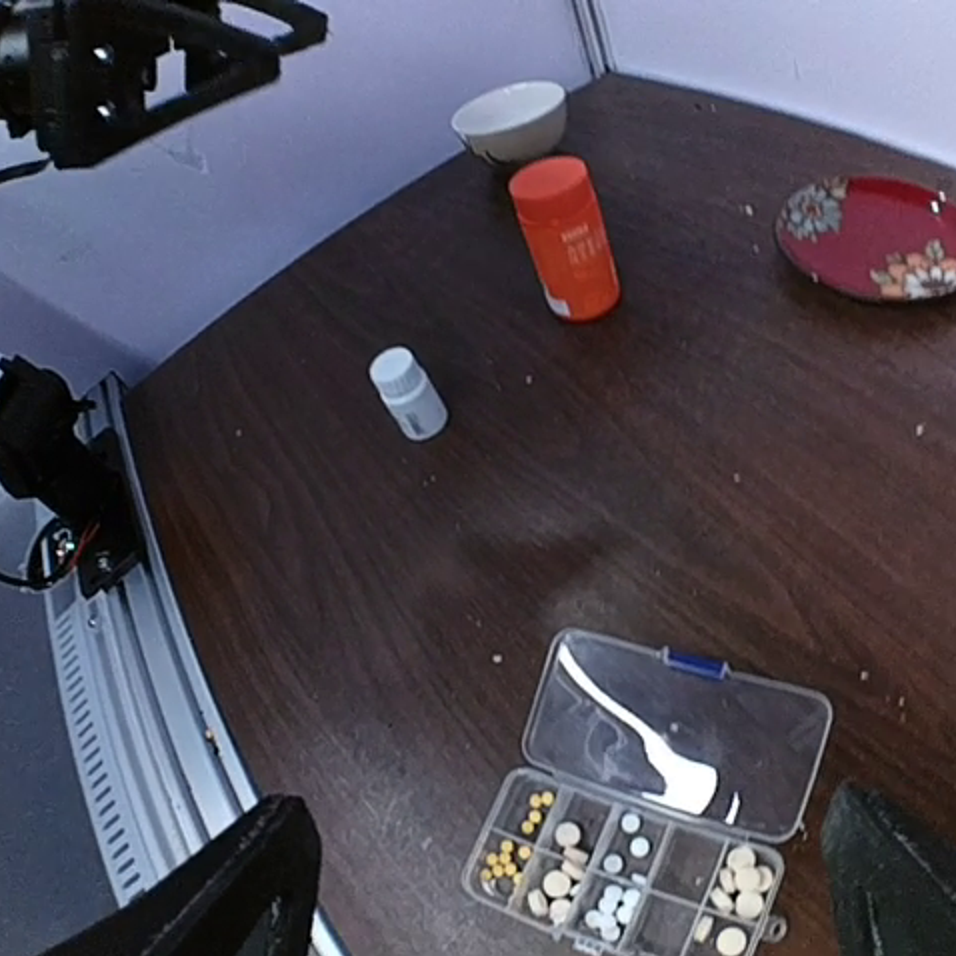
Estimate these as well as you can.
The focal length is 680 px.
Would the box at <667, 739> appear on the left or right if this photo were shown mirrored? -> left
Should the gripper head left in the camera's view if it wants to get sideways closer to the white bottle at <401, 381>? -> yes
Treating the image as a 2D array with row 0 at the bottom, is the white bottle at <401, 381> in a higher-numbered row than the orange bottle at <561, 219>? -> no
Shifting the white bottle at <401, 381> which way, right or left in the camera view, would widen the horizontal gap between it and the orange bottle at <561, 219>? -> left
